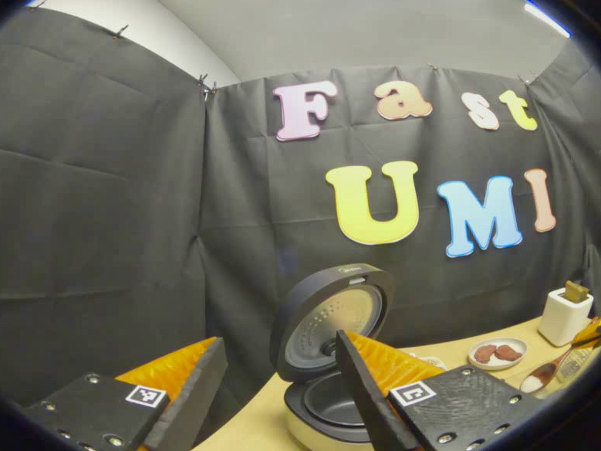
the spot at pixel (x=100, y=351) camera distance ... 438 millimeters
the spot at pixel (x=423, y=325) z distance from camera ... 791 millimeters
sensor-to-spot at pixel (x=156, y=347) distance ... 635 millimeters
camera range to the spot at pixel (x=194, y=289) ... 881 millimeters
sensor-to-spot at pixel (x=163, y=122) distance ... 821 millimeters
dist the spot at pixel (x=100, y=351) to the spot at pixel (x=364, y=131) ... 1306 millimeters
Euclidean distance the spot at pixel (x=216, y=129) to the spot at pixel (x=194, y=289) ... 836 millimeters
